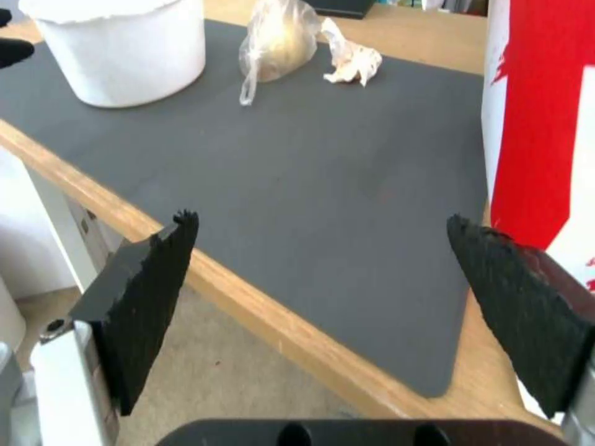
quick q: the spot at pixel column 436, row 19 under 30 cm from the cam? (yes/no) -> No.
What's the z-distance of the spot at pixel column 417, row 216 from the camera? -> Approximately 27.4 cm.
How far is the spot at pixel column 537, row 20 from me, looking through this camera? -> Approximately 14.8 cm.
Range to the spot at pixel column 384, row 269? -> Approximately 24.1 cm.
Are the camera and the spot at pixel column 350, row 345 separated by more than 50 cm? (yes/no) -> No.
